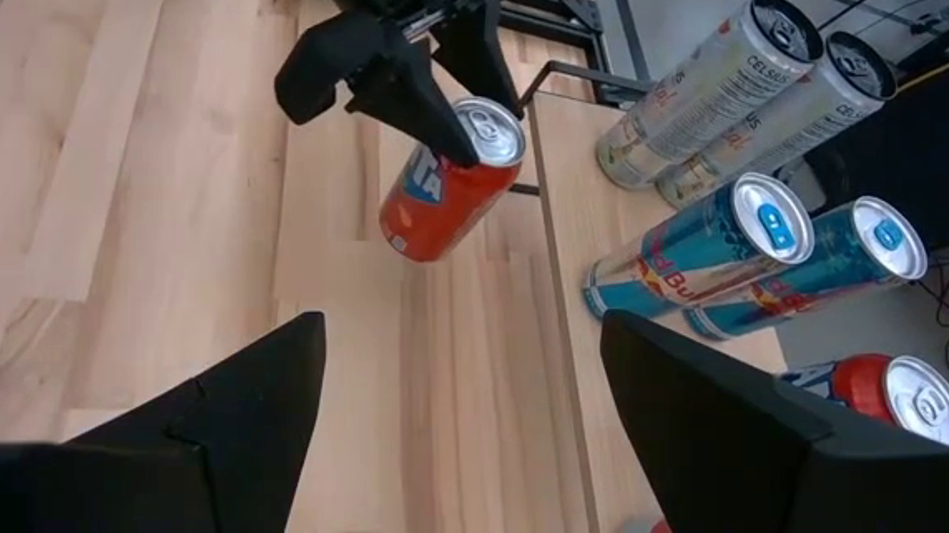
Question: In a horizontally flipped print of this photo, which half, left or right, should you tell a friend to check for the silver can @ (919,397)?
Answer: left

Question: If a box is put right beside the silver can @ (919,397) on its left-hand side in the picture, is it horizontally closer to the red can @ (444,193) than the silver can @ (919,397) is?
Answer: yes

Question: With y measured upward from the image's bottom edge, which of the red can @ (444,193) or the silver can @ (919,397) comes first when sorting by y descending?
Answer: the red can

